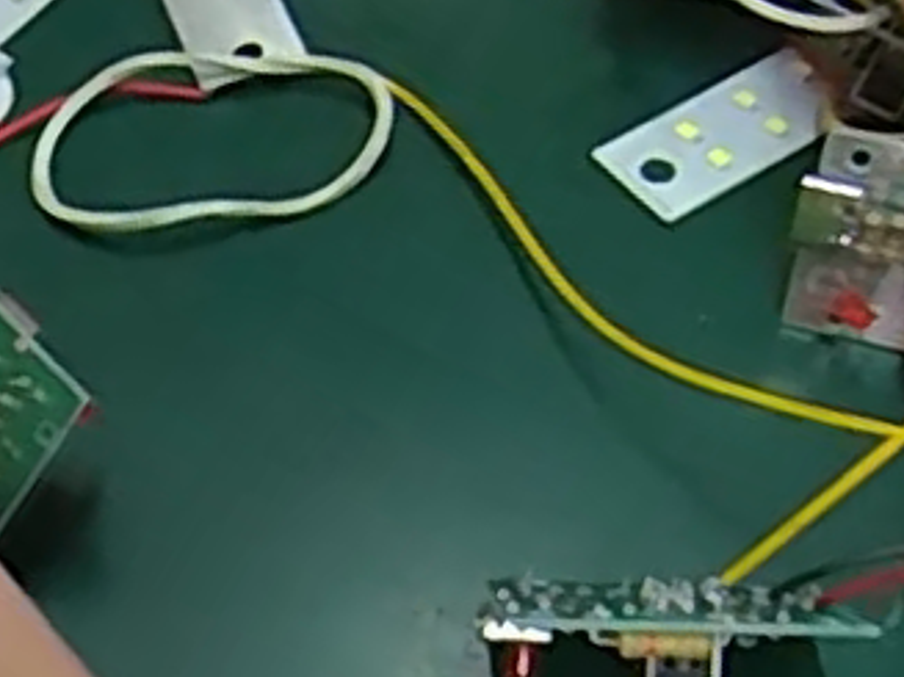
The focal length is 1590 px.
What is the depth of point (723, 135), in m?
0.22
